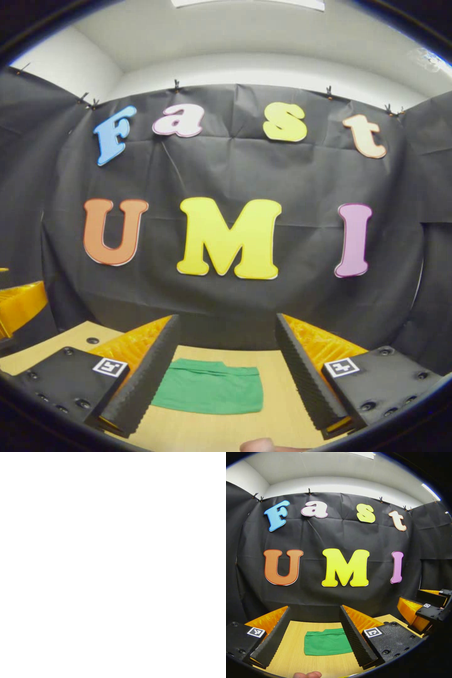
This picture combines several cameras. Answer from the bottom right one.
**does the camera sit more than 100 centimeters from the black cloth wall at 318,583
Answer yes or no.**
no

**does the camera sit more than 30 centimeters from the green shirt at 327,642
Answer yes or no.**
yes

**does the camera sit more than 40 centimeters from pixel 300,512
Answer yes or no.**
yes

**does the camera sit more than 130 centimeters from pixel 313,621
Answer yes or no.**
no

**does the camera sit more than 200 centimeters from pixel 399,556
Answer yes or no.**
no

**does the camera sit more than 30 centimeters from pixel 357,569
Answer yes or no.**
yes

